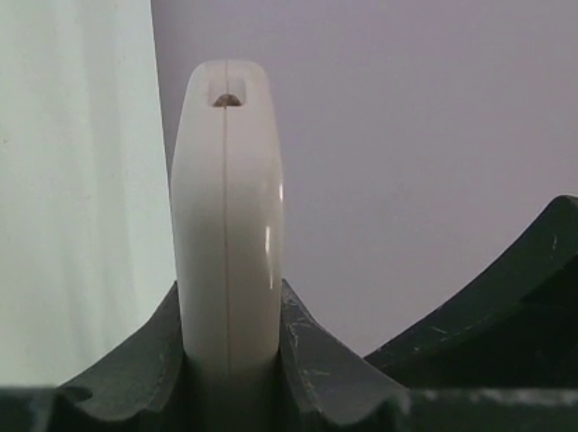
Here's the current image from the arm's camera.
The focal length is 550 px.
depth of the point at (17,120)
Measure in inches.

about 12.6 in

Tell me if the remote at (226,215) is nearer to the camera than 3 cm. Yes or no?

no

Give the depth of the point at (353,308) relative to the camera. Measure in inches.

about 30.1 in

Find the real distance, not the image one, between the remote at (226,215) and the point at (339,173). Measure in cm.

about 67.0 cm

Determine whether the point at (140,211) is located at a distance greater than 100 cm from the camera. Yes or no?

no

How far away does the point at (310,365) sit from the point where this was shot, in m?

about 0.091 m

